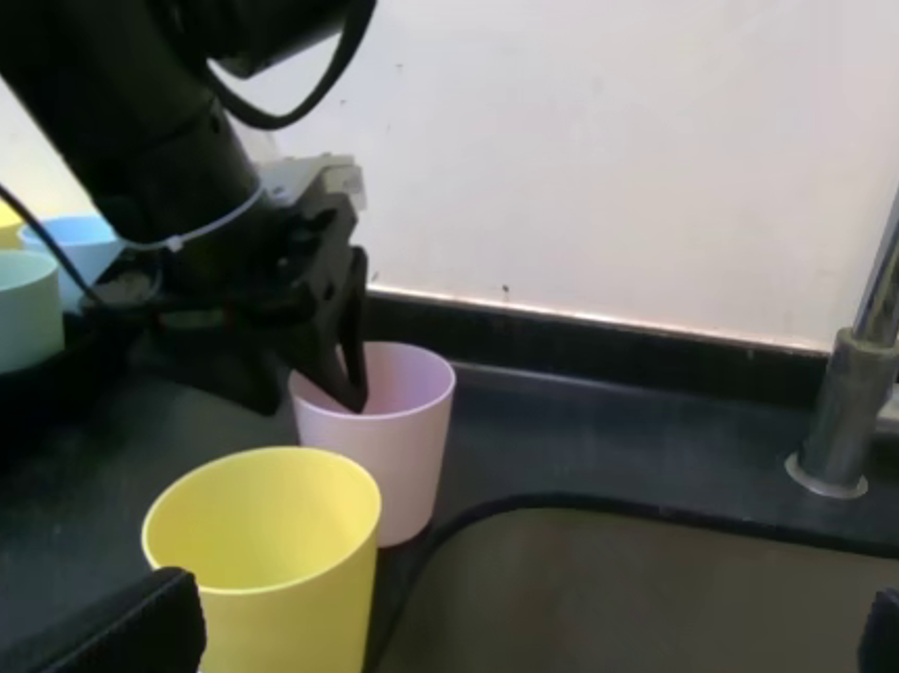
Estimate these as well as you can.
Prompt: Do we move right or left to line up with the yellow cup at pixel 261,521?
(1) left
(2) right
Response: 1

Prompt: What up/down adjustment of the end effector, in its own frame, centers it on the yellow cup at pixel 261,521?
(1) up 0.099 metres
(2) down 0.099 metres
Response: 2

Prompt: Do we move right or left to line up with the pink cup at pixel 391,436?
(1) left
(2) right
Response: 1

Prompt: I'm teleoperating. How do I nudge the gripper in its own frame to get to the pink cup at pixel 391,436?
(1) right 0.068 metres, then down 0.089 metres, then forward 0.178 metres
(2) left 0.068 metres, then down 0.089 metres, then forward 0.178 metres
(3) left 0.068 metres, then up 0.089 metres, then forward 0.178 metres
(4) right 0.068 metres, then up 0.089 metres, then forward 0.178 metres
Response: 2

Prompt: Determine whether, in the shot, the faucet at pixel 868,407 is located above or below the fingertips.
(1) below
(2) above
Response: 2

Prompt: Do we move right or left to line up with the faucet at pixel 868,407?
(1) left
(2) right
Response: 2

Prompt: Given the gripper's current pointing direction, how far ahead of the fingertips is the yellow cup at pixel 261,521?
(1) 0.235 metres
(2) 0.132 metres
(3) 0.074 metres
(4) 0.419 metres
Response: 2

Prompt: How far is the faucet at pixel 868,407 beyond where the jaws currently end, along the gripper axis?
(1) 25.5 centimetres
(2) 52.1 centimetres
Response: 1

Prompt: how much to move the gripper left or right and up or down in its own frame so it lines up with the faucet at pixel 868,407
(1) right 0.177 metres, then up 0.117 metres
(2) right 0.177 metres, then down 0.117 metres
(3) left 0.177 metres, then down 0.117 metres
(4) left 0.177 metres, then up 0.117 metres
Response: 2

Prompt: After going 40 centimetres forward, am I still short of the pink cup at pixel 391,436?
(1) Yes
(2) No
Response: 2

